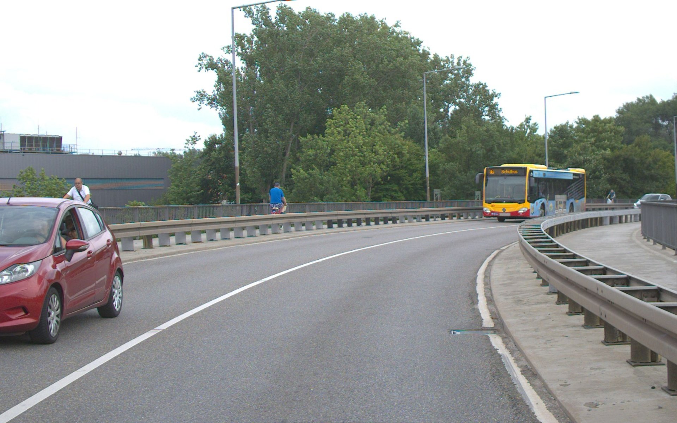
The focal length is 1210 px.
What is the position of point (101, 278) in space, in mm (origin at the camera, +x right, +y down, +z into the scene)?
(-2539, 768, 13068)

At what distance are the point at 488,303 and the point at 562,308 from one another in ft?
6.16

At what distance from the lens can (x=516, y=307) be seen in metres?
15.1

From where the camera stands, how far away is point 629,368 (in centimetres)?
957

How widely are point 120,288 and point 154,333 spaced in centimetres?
146

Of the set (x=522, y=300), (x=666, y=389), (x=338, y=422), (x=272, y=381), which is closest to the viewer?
(x=338, y=422)

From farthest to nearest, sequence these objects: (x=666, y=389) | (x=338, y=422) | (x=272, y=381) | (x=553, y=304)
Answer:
(x=553, y=304)
(x=272, y=381)
(x=666, y=389)
(x=338, y=422)

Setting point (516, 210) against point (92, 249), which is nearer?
point (92, 249)

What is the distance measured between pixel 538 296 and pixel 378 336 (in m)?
4.34

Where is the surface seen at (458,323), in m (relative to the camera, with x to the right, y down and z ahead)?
(1.41, 1.34, 13.94)

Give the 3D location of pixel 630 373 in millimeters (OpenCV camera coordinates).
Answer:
(2274, 1274, 9344)

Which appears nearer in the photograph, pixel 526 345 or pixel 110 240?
pixel 526 345

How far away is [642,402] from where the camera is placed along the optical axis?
26.6ft

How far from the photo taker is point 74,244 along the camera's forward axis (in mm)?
12564

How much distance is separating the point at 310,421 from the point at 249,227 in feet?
95.6

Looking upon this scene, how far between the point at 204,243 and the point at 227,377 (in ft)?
72.8

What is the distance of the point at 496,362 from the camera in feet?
35.0

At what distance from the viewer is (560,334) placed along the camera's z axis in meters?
12.0

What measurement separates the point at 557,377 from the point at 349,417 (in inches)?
81.9

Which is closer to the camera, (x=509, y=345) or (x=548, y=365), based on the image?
(x=548, y=365)

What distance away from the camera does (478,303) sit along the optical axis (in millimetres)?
16329

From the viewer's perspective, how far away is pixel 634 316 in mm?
8976

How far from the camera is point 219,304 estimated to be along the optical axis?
51.1ft
